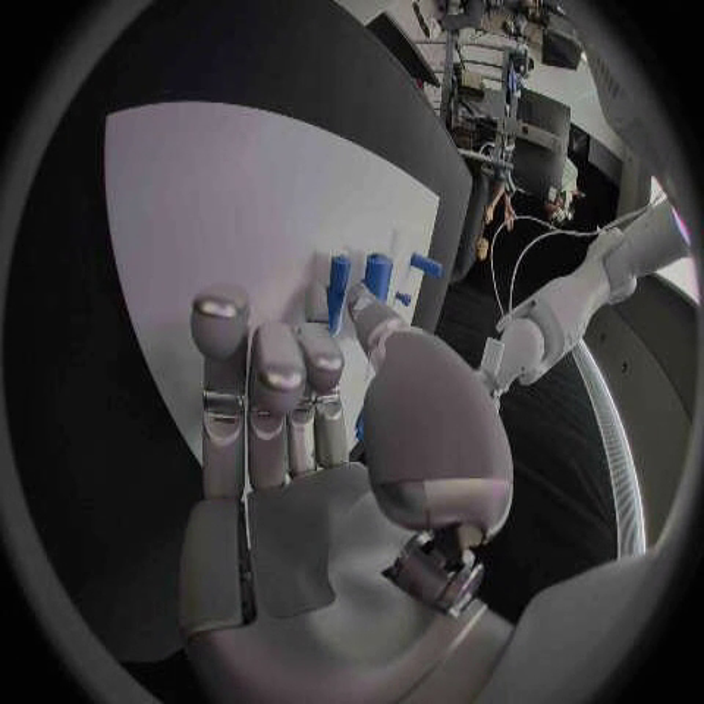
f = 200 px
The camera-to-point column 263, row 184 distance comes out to 78 millimetres.
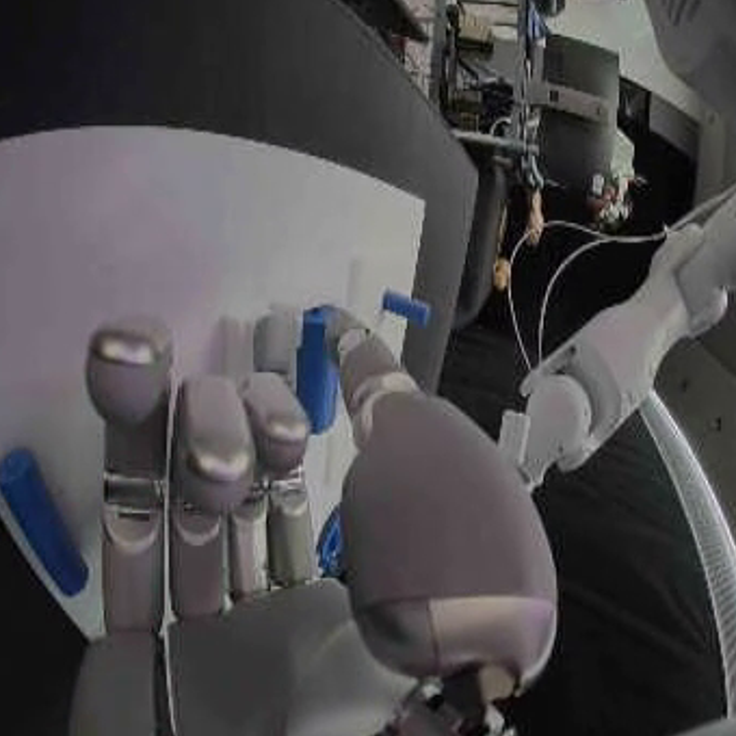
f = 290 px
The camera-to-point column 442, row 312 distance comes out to 570 millimetres.
